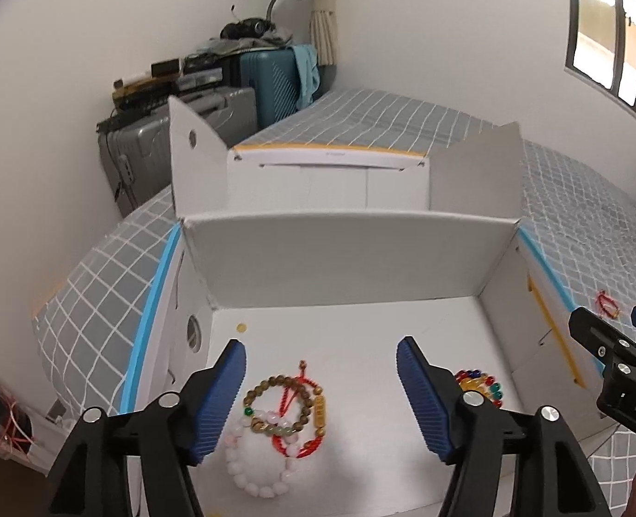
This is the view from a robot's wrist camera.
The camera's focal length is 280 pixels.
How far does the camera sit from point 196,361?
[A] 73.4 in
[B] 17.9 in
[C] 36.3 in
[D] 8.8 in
D
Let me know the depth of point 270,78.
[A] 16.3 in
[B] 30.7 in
B
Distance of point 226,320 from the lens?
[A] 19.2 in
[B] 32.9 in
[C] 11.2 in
C
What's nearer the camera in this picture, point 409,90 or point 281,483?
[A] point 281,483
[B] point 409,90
A
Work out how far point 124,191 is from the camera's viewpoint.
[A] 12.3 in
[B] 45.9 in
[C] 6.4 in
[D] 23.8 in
D
